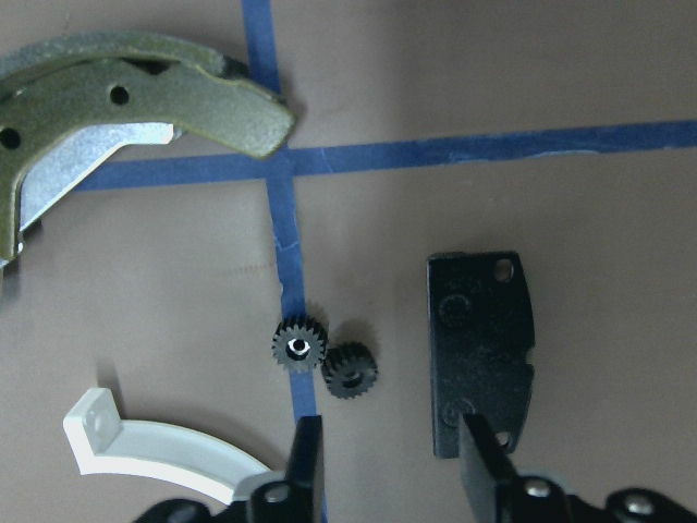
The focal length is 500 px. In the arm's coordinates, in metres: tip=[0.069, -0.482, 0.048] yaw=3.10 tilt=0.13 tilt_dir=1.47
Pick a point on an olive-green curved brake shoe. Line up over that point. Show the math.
Olive-green curved brake shoe: at (83, 97)
Going straight down, the gripper lands at: (382, 370)
Gap right in the picture ≈ -0.098 m
Gap up in the picture ≈ 0.110 m
Picture right, in the arm's axes = (cos(yaw), sin(yaw)) = (cos(3.10), sin(3.10)) = (-0.999, 0.042)
Picture up, in the arm's axes = (-sin(yaw), cos(yaw)) = (-0.042, -0.999)
Move = gap right * picture right + gap up * picture up = -0.098 * (-0.999, 0.042) + 0.110 * (-0.042, -0.999) = (0.093, -0.114) m
New position = tip + move = (0.069, -0.482) + (0.093, -0.114) = (0.162, -0.596) m
Length of the move = sqrt(0.093^2 + (-0.114)^2) = 0.147 m
Lined up before the move (within 0.02 m)? 0.147 >= 0.02, so no
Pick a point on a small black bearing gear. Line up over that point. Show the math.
Small black bearing gear: at (350, 367)
Going straight down, the gripper lands at: (382, 370)
Gap right in the picture ≈ -0.013 m
Gap up in the picture ≈ 0.005 m
Picture right, in the arm's axes = (cos(yaw), sin(yaw)) = (cos(3.10), sin(3.10)) = (-0.999, 0.042)
Picture up, in the arm's axes = (-sin(yaw), cos(yaw)) = (-0.042, -0.999)
Move = gap right * picture right + gap up * picture up = -0.013 * (-0.999, 0.042) + 0.005 * (-0.042, -0.999) = (0.013, -0.006) m
New position = tip + move = (0.069, -0.482) + (0.013, -0.006) = (0.082, -0.488) m
Length of the move = sqrt(0.013^2 + (-0.006)^2) = 0.014 m
Lined up before the move (within 0.02 m)? 0.014 < 0.02, so yes
